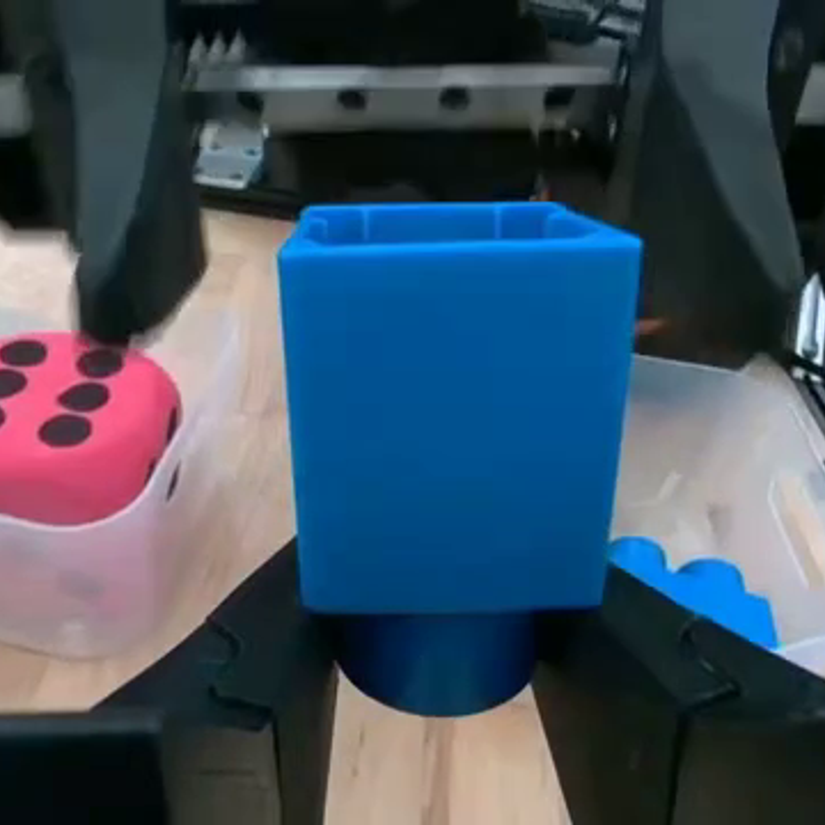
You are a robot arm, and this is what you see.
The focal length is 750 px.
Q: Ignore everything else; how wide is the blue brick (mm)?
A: 31 millimetres
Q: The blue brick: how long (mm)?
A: 61 millimetres
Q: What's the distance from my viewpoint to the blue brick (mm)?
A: 69 millimetres
